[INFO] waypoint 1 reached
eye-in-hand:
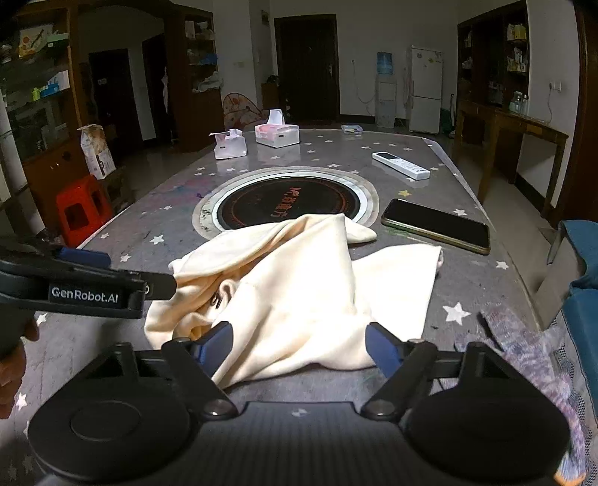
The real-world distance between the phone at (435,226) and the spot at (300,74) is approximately 186 inches.
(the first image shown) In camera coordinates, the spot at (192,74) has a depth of 116 inches.
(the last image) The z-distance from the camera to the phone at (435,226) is 14 inches.
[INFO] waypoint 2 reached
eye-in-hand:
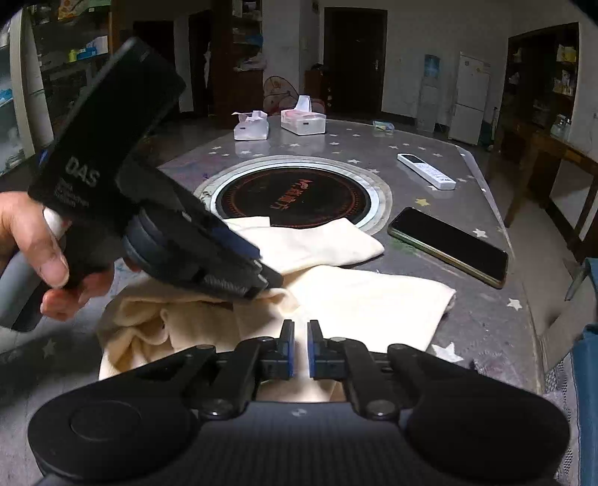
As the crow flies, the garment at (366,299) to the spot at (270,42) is 174 inches.
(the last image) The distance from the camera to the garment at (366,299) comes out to 9 inches.
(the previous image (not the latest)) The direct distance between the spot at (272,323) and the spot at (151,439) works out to 7 inches.
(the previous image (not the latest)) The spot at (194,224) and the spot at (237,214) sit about 3 inches from each other.
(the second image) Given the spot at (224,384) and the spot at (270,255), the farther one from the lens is the spot at (270,255).
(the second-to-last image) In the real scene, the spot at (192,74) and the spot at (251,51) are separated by 37 inches, point to point.
